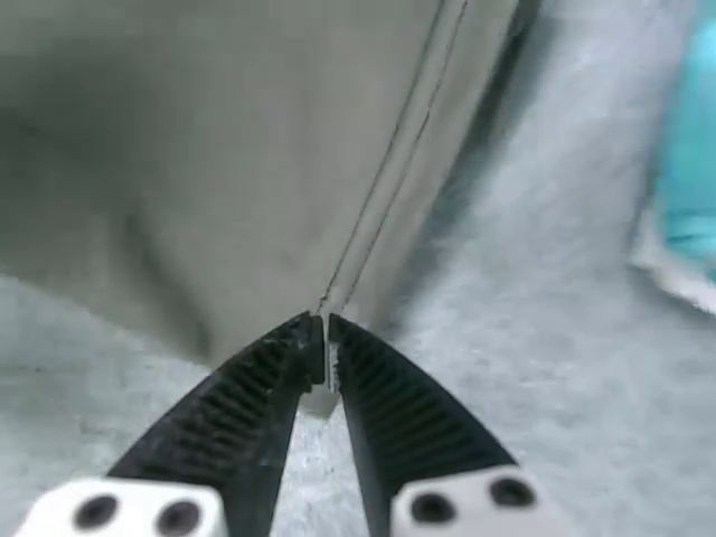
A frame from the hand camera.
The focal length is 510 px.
What is the depth value of the spot at column 190, row 337?
Answer:
17.5 centimetres
How far from the camera would you say the spot at column 570, row 312 is?
Answer:
17.2 centimetres
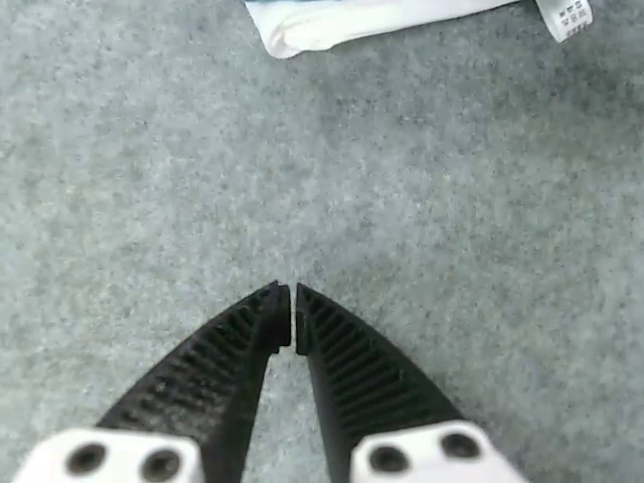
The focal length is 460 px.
What is the depth value of the spot at column 589, row 208?
Answer:
14.1 centimetres
How far from the camera would you say the spot at column 617, row 254 is?
Answer:
13.8 centimetres
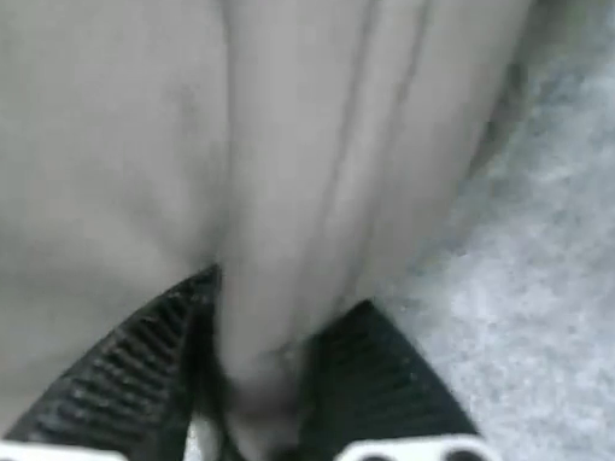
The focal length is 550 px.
What is the depth value of the spot at column 170, row 319?
Answer:
10.9 centimetres
How far from the camera would you say the spot at column 89, row 397 is?
Answer:
8.9 centimetres
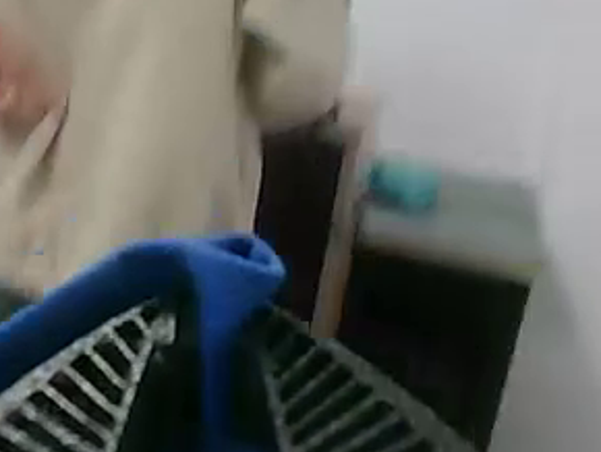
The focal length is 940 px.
What is the depth value of the spot at column 427, row 71?
Answer:
149.3 centimetres
How far from the camera would you say the spot at column 568, row 195 is?
Answer:
145.1 centimetres
